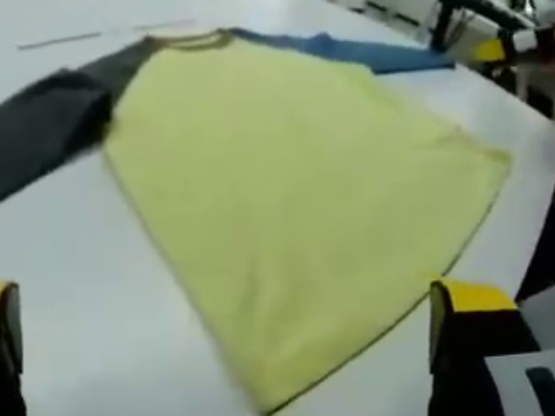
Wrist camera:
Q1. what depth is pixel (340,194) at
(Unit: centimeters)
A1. approx. 26.7 cm

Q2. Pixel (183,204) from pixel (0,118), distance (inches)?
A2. approx. 8.2 in

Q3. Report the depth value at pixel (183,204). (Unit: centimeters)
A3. approx. 23.0 cm

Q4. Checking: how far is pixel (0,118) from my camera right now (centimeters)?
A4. approx. 24.7 cm

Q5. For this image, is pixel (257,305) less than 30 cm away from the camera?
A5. yes

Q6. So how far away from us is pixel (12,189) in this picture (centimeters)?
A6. approx. 20.2 cm

